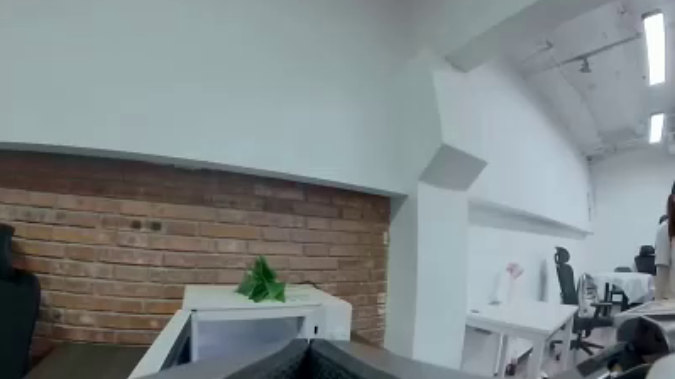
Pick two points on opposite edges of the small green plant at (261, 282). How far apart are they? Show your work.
Physical size ≈ 12.7 cm
Edges: (247, 272), (285, 298)
Apparent size = √((285 − 247)² + (298 − 272)²) = 46 px
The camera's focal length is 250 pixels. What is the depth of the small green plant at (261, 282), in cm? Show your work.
Depth = focal length × physical size / apparent size = 250 × 12.7 / 46 = 69.0 cm
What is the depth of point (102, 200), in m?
0.748
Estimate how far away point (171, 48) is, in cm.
76.2
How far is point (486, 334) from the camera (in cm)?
162.8
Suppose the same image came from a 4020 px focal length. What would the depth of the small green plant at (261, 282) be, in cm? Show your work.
Depth = focal length × physical size / apparent size = 4020 × 12.7 / 46 = 1109.9 cm
